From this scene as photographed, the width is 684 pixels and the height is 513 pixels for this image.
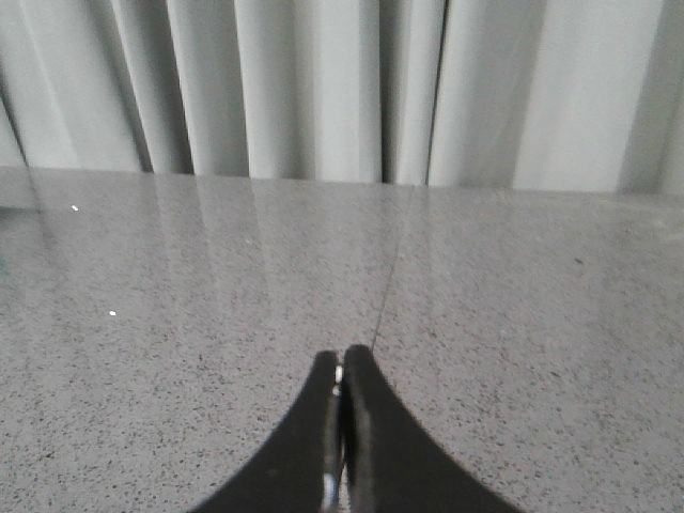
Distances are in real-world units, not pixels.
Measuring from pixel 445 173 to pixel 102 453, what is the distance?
51.7cm

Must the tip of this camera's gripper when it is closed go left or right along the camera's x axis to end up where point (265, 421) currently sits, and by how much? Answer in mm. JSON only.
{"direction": "left", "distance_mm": 47}

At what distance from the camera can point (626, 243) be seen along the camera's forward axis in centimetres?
52.4

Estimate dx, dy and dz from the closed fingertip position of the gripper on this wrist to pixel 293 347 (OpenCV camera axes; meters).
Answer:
(-0.036, 0.044, 0.269)

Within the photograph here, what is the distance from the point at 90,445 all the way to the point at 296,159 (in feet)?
1.666

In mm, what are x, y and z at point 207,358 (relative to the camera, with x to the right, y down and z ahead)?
(-93, 81, 376)

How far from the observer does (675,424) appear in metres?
0.309

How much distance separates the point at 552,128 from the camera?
2.148ft

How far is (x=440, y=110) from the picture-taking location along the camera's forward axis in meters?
0.653

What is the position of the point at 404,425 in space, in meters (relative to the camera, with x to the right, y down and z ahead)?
(0.010, 0.028, 0.081)

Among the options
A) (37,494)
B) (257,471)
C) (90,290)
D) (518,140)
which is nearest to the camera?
(257,471)

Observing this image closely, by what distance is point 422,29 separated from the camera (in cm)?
60.8

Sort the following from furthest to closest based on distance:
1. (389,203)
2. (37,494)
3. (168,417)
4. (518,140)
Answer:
(518,140), (389,203), (168,417), (37,494)

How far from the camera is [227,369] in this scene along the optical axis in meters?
0.364

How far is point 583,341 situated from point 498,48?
381 mm

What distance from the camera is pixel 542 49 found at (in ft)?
2.034

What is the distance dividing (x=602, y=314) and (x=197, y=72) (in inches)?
22.53

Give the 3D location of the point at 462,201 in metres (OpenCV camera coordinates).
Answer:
(0.150, -0.052, 0.638)

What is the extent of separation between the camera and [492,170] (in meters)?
0.695

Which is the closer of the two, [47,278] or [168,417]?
[168,417]

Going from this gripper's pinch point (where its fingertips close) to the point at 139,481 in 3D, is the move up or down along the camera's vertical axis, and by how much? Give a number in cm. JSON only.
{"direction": "down", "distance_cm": 9.5}

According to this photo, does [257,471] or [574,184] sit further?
[574,184]

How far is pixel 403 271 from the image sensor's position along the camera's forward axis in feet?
1.589

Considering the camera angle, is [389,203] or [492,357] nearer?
[492,357]

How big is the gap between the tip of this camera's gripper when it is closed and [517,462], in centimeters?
21.4

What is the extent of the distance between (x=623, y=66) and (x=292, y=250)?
0.421m

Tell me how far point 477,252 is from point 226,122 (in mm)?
423
